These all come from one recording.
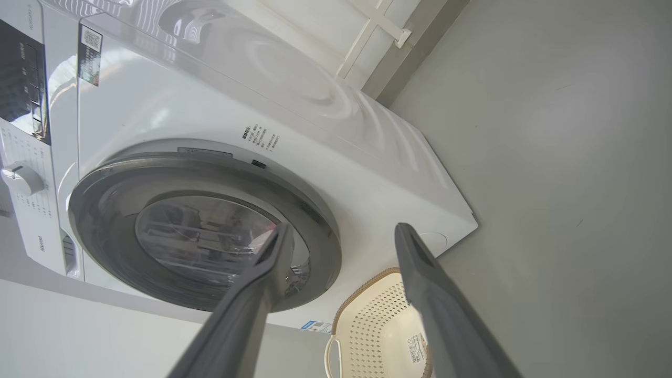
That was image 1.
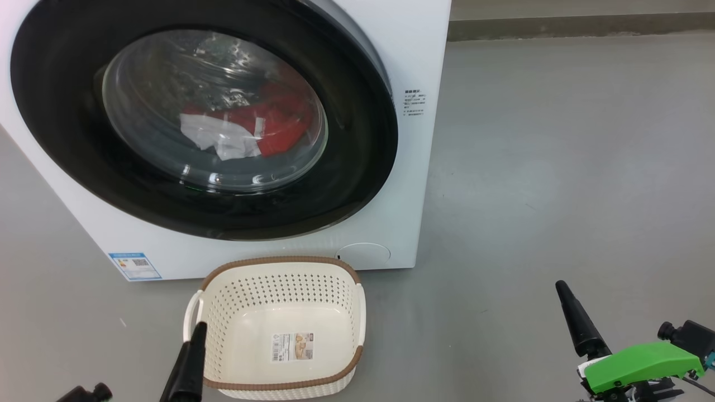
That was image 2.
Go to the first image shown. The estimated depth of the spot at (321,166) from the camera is 15.5 inches.
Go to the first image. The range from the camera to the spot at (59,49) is 10.7 inches.
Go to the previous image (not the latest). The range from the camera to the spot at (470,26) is 32.7 inches.
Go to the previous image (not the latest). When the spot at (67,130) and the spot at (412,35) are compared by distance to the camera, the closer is the spot at (67,130).
